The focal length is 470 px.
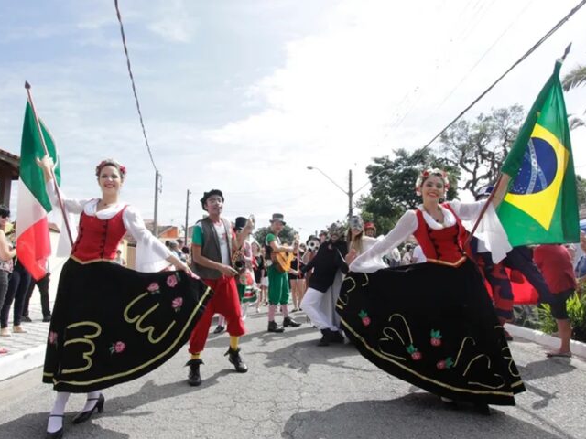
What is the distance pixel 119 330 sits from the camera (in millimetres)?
3421

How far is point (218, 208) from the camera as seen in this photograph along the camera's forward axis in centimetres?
511

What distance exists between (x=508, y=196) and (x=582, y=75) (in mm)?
25428

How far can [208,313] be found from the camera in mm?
4711

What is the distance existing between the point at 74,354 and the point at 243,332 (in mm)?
2007

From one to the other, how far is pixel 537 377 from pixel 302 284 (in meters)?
8.37

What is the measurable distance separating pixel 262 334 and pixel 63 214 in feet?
15.7

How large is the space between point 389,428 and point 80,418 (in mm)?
2220

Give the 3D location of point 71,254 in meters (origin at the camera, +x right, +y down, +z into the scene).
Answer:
(-1.70, 0.27, 3.53)

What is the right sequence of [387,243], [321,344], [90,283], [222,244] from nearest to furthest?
1. [90,283]
2. [387,243]
3. [222,244]
4. [321,344]

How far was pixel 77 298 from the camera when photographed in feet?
10.9

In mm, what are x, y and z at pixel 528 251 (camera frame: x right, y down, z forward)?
(2870, 387, 5915)

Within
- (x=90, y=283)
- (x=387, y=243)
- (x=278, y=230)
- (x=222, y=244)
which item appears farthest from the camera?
(x=278, y=230)

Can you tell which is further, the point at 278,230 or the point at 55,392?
the point at 278,230

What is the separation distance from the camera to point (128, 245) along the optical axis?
2273 centimetres

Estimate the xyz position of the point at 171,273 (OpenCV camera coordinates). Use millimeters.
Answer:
(-986, 435, 3775)

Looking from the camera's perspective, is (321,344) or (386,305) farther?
(321,344)

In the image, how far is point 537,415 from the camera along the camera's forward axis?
140 inches

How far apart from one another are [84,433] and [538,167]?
4476 millimetres

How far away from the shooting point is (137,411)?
12.1 feet

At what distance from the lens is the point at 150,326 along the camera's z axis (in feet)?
11.7

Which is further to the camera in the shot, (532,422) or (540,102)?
(540,102)

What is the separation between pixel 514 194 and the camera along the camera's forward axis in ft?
15.0
